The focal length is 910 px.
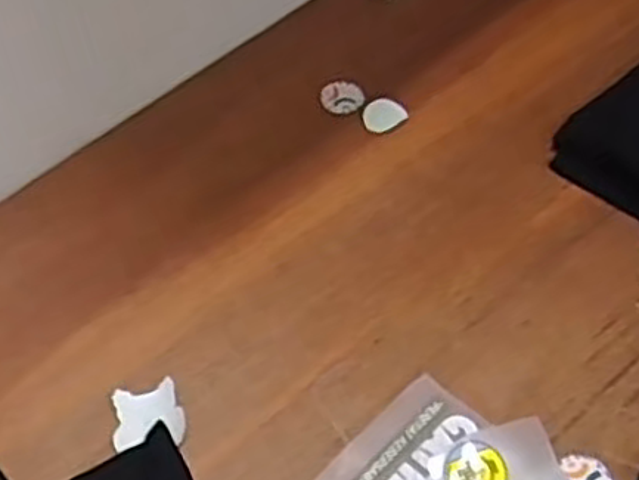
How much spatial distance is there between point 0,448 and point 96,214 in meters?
0.32

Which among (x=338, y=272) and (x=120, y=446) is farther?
(x=338, y=272)

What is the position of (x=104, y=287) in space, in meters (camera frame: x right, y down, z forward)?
(-0.237, 0.052, 0.978)

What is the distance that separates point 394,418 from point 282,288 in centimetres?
18.7

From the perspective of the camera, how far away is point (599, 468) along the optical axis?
0.85m

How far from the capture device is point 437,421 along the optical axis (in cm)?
88.5

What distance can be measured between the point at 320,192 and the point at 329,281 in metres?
0.14

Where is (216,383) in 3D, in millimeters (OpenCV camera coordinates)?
(-105, 144, 903)

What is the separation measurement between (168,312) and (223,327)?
62 mm

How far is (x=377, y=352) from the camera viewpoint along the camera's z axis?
92.7cm

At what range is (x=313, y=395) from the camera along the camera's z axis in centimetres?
89.8

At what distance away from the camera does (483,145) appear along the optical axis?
43.88 inches

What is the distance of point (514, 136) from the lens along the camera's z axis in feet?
3.68

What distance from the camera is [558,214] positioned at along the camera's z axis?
1051mm

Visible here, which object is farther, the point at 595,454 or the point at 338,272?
the point at 338,272

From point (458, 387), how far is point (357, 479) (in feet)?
0.48

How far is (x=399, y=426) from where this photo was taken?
2.883 ft

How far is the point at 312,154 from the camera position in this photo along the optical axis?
1121mm

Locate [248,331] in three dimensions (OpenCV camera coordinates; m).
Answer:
(-0.075, 0.096, 0.939)

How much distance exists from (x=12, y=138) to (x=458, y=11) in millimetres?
628
